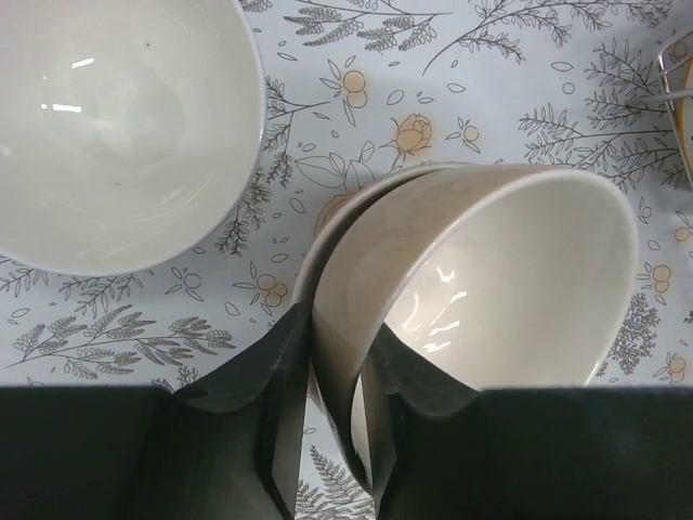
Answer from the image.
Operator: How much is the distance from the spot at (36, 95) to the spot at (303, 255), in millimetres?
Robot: 129 millimetres
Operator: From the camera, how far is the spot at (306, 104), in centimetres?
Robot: 20.2 centimetres
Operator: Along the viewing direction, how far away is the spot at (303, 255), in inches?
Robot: 8.5 inches
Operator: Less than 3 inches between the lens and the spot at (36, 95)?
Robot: No
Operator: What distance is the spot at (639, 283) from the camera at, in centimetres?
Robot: 23.8 centimetres
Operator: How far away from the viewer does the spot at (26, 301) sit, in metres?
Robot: 0.206 metres
